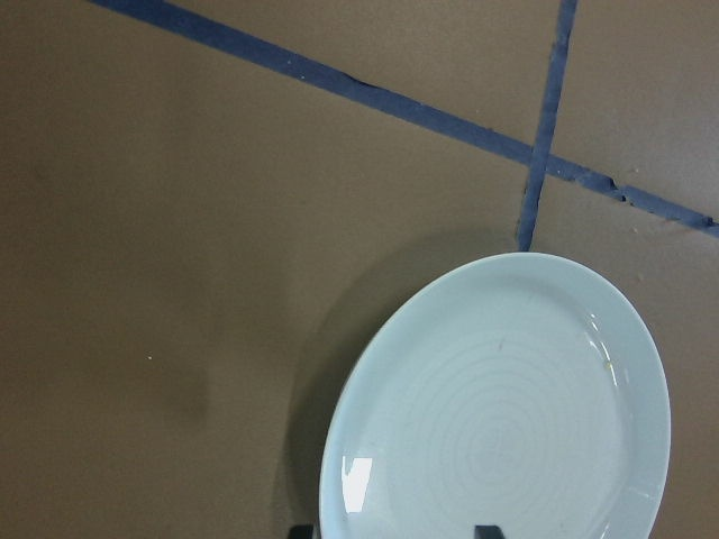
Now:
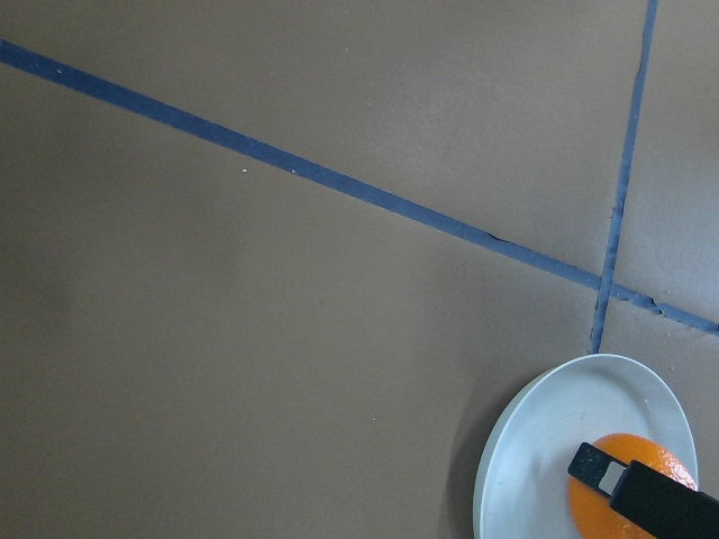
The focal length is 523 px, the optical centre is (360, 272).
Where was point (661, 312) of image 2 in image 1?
[624, 199]
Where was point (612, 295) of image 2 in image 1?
[550, 173]
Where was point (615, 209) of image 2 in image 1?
[554, 46]
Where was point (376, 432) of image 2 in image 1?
[157, 378]
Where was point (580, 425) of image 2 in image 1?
[499, 358]
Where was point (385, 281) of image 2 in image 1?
[160, 142]
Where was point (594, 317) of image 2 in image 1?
[522, 204]
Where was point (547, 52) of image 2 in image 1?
out of view
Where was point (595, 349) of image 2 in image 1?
[523, 251]
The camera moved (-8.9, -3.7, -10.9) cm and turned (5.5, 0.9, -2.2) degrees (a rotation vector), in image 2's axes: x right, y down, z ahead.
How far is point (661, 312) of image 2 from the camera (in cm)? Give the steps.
In image 1: (624, 199)
Lens distortion: small
Without the rotation = (624, 199) rotated by (-5.5, -0.9, 2.2) degrees = (613, 260)
Disparity in y = 260 - 312 = -52 px
Pixels from centre = 260 - 272 = -12 px
Depth = (focal length × move down - pixels from centre × move ahead) / disparity = (523 × (-3.7) - (-12) × (-10.9)) / (-52) = (-1935.1 - 130.8) / (-52) = -2065.9 / (-52) = 39.7 cm
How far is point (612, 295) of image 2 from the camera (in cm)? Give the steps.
In image 1: (550, 173)
Lens distortion: small
Without the rotation = (550, 173) rotated by (-5.5, -0.9, 2.2) degrees = (541, 232)
Disparity in x = 541 - 612 = -71 px
Pixels from centre = 541 - 360 = 181 px
Depth = (focal length × move right - pixels from centre × move ahead) / disparity = (523 × (-8.9) - 181 × (-10.9)) / (-71) = (-4654.7 - (-1972.9)) / (-71) = -2681.8 / (-71) = 37.8 cm
